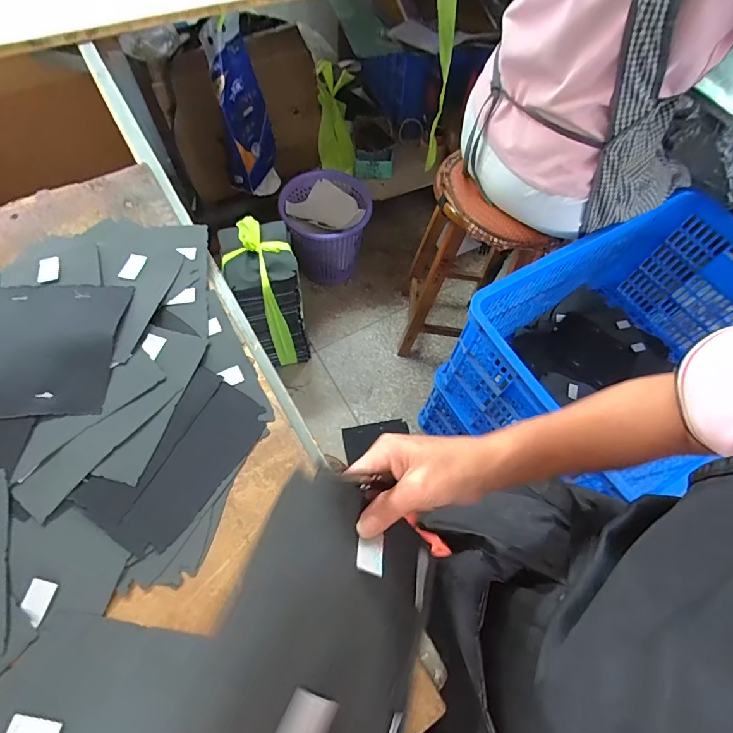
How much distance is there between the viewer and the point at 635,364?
0.992 m

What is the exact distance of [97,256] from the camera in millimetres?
500

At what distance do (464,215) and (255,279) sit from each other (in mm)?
495

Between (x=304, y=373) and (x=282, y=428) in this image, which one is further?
(x=304, y=373)

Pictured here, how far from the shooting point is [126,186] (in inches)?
22.61

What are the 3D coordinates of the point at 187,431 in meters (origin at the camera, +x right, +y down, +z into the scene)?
(-0.179, 0.065, 0.404)

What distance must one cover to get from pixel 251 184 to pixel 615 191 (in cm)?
108.4

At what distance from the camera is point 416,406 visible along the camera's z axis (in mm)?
1284

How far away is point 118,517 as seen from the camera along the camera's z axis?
36.0 cm

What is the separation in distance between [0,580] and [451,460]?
384 mm

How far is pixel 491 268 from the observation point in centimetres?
98.4

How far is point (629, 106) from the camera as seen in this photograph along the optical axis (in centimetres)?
57.1

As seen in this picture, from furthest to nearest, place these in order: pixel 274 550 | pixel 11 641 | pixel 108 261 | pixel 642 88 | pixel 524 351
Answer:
pixel 524 351, pixel 642 88, pixel 108 261, pixel 11 641, pixel 274 550

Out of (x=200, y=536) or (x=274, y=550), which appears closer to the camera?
(x=274, y=550)

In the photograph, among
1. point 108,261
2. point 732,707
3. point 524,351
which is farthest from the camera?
point 524,351

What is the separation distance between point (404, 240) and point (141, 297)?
1.280 meters

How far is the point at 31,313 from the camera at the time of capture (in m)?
0.444

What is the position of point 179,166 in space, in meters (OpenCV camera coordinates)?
(-0.682, -0.730, 1.475)

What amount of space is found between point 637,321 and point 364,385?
783 millimetres

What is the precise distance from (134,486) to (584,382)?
3.060ft

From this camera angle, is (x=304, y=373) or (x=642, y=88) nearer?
(x=642, y=88)

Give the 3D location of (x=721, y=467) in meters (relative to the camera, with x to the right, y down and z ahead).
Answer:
(0.185, 0.053, 0.210)

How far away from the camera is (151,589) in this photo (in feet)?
1.142
